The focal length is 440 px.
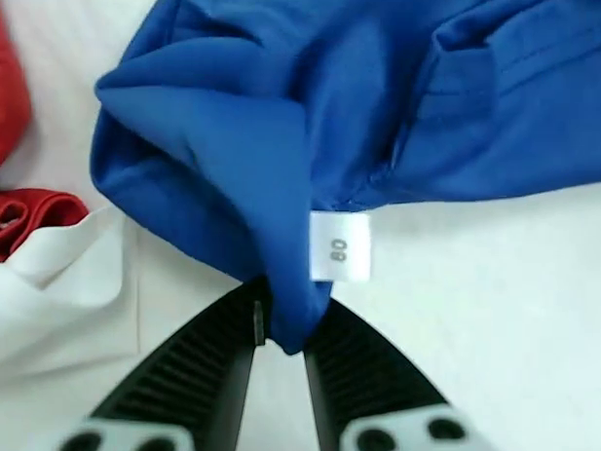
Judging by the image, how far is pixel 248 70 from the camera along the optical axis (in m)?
0.135

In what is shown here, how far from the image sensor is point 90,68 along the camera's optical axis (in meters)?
0.166

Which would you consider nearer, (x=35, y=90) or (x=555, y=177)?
(x=555, y=177)

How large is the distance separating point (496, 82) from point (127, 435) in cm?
12.6

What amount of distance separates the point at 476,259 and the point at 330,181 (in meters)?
0.059

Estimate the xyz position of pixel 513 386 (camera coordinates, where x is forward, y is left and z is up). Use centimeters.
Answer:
(15.8, -7.7, -5.8)

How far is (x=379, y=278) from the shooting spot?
0.526 ft

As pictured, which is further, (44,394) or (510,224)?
(44,394)

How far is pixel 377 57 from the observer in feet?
0.440

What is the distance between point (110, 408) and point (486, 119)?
122 mm

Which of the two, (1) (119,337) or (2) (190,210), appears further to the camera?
(1) (119,337)

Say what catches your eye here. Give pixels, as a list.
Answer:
- blue shirt [313,121]

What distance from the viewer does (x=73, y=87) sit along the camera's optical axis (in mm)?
169

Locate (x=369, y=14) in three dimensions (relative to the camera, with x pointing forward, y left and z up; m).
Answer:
(0.132, -0.021, 0.063)

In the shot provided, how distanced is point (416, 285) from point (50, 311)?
0.125 meters

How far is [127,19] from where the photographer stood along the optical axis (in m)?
0.159

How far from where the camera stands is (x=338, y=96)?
0.444ft

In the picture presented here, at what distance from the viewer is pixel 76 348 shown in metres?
0.181
